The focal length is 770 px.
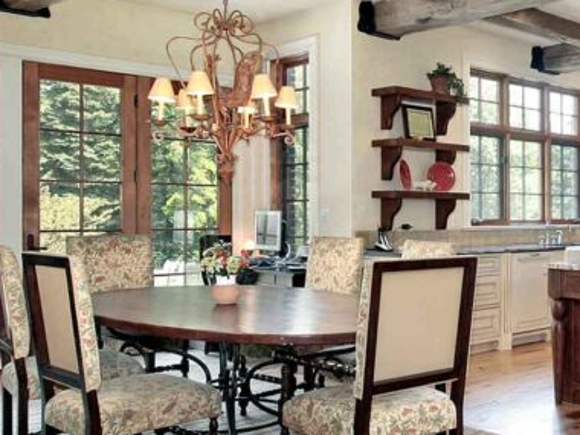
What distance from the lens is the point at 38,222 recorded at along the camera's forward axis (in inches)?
247

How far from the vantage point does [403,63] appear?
6208 mm

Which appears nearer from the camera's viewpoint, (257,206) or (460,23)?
(460,23)

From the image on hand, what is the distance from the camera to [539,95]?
738cm

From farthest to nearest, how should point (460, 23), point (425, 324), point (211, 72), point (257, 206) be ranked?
1. point (257, 206)
2. point (460, 23)
3. point (211, 72)
4. point (425, 324)

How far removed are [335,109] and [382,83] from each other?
42 centimetres

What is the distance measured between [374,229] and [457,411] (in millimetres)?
3198

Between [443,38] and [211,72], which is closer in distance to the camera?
[211,72]

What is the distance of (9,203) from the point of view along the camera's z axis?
6.13 meters

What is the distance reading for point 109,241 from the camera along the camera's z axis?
15.6 feet

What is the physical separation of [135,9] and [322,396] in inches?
179

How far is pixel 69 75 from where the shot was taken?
637 cm

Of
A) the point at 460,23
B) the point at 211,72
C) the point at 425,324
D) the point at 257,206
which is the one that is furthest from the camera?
the point at 257,206

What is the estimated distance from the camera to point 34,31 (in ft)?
20.3

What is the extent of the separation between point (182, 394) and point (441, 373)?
0.99m

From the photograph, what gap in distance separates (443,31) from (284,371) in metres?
3.90

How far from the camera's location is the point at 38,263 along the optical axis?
322 cm

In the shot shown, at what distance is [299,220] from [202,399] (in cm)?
370

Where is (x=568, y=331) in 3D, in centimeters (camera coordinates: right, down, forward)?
(163, 68, 433)

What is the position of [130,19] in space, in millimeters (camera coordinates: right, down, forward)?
(-1187, -1569, 6575)

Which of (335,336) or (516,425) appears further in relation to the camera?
(516,425)

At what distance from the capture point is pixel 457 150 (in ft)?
20.3

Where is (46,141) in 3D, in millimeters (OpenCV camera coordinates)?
(-1709, -565, 6298)
